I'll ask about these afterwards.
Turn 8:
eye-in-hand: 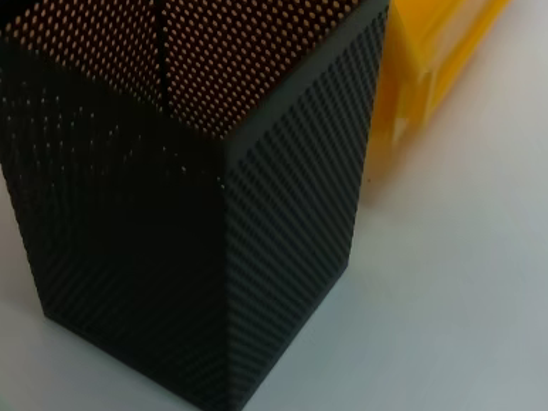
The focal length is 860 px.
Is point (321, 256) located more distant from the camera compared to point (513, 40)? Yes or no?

No

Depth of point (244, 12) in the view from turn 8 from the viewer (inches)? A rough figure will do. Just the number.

9

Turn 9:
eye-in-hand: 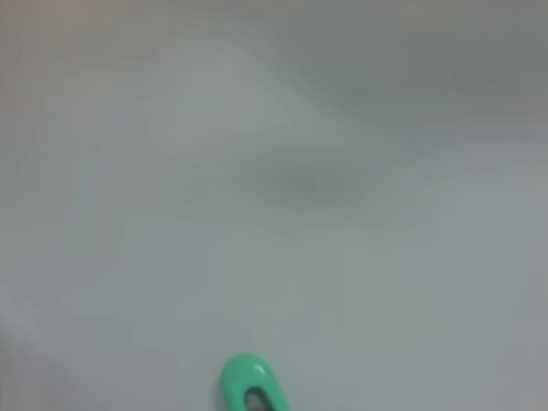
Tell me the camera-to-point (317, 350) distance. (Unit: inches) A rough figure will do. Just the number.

10

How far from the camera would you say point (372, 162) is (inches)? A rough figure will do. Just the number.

10

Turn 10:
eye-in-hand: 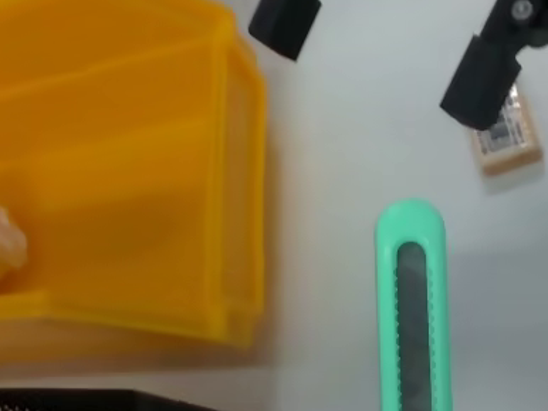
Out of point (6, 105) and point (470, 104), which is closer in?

point (470, 104)

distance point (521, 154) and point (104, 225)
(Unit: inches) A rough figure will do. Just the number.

8

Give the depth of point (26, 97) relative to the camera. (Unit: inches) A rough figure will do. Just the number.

16

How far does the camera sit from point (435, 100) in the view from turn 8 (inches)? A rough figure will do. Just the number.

12

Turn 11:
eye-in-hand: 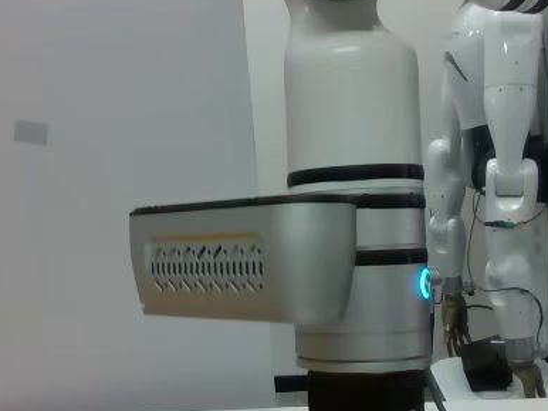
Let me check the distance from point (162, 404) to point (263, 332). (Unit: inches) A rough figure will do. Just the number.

5

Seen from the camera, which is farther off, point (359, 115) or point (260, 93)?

point (260, 93)

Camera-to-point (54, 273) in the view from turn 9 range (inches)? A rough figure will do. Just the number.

10

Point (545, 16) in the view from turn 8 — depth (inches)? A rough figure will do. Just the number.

15

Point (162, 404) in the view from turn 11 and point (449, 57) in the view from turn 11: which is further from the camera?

point (449, 57) in the view from turn 11

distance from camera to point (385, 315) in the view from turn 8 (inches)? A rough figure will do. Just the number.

11

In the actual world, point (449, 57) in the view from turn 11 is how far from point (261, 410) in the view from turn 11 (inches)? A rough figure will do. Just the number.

58

